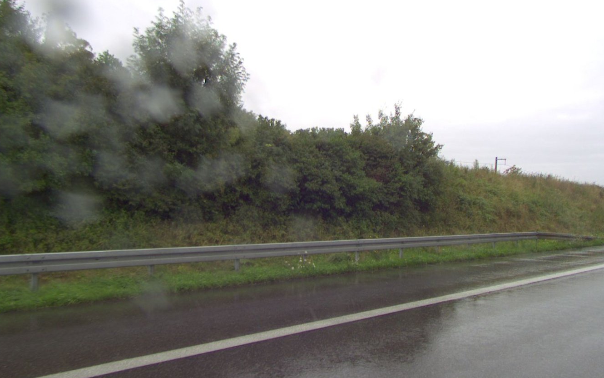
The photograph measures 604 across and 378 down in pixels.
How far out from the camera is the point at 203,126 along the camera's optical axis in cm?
1394

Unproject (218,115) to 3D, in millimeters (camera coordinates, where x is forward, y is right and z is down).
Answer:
(14660, -2685, -2285)

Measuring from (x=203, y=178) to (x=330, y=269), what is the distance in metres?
5.70

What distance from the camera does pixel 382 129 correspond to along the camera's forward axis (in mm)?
21115

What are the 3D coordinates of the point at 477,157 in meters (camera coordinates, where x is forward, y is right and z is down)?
(34.17, 13.27, -2.24)

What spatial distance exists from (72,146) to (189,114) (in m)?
3.08

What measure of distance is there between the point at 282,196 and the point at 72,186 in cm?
637

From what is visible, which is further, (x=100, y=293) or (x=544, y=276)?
(x=544, y=276)

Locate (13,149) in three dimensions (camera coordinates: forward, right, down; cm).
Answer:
(1023, -652, -85)

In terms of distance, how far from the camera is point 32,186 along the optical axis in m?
10.4

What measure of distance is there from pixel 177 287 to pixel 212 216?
229 inches

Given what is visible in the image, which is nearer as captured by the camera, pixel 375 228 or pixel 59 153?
pixel 59 153

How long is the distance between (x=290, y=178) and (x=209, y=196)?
275 centimetres

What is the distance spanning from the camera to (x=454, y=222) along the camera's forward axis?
22.1 m

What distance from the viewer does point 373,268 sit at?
481 inches

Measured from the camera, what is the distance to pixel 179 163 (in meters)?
12.5

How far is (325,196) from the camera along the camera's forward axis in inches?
677

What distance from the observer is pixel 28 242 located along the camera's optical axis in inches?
402

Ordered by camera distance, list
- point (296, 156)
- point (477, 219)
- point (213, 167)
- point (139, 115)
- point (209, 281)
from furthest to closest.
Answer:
point (477, 219) → point (296, 156) → point (213, 167) → point (139, 115) → point (209, 281)

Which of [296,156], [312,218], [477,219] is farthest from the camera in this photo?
[477,219]

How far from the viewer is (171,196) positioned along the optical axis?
1310 centimetres

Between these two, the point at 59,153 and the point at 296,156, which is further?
the point at 296,156

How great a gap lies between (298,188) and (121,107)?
606 cm
